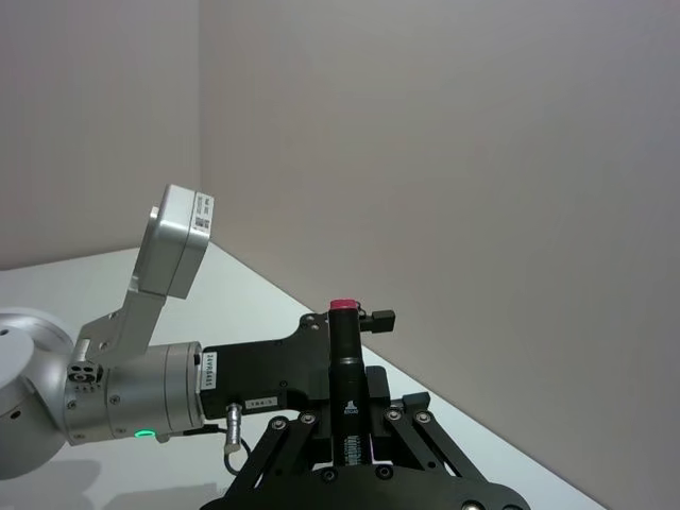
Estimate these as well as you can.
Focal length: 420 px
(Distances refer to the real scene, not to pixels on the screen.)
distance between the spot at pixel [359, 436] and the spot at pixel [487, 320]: 34.9 cm
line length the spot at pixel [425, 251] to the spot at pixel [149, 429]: 34.6 cm
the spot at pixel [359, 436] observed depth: 14.6 cm
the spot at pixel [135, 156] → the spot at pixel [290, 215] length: 34.9 cm
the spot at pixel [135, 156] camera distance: 78.7 cm
